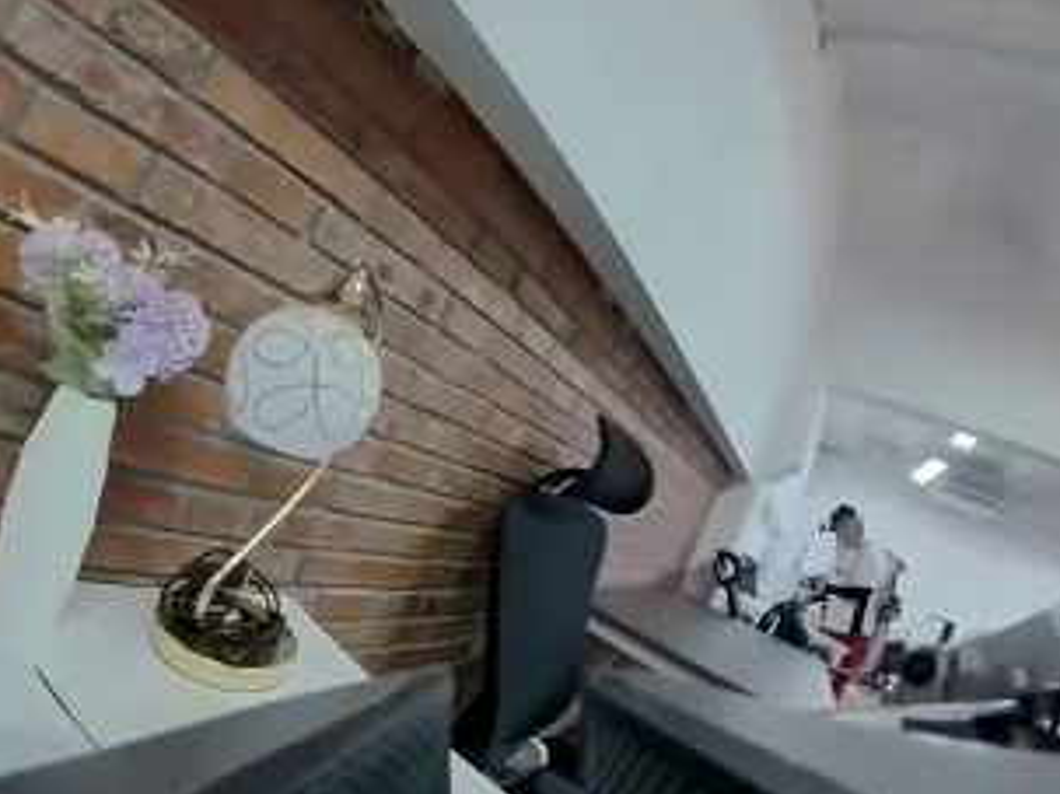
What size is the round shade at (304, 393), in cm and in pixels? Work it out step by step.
Real span ≈ 12.4 cm
Edge pixels: (304, 306), (304, 459)
Span in pixels = 459 - 306 = 153 px
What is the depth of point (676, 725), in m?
0.081
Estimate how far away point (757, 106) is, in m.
1.177
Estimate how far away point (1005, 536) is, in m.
3.891
